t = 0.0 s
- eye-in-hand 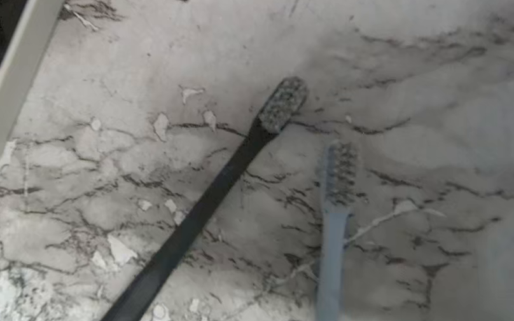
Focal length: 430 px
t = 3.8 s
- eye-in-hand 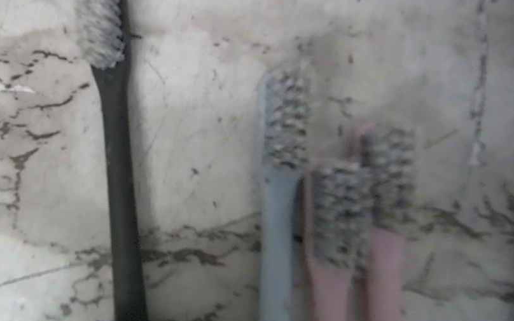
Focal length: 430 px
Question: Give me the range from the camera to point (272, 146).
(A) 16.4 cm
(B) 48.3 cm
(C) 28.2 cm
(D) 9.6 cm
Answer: D

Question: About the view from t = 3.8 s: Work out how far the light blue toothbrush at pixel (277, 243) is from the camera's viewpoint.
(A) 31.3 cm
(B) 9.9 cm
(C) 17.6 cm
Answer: B

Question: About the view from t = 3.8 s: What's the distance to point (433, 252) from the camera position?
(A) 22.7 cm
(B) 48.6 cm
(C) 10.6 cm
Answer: C

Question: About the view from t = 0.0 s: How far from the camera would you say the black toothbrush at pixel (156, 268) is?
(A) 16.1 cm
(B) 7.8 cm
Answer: A

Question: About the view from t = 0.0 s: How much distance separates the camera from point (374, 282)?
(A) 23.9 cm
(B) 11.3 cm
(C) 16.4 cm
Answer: C

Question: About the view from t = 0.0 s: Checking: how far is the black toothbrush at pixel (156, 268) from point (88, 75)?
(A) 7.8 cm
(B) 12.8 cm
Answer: A

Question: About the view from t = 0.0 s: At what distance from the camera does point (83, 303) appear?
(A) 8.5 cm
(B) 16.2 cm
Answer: B

